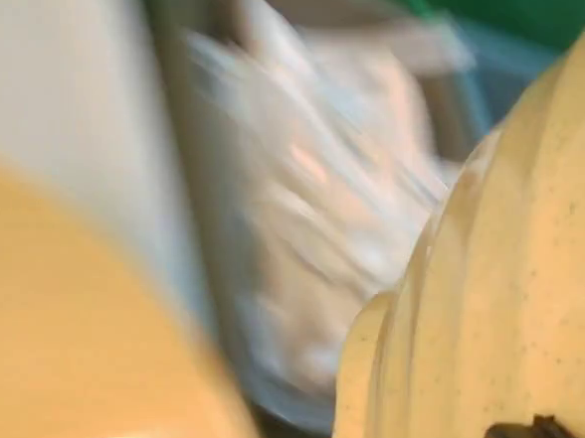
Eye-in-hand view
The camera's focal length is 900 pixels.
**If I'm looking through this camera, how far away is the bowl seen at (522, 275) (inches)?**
Relative to the camera, the bowl seen at (522, 275) sits at a depth of 4.8 inches.

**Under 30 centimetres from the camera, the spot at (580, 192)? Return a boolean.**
true

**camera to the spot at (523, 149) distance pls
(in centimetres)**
The distance between the lens and the spot at (523, 149) is 13.7 centimetres.

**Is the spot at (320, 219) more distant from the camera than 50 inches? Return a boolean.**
false

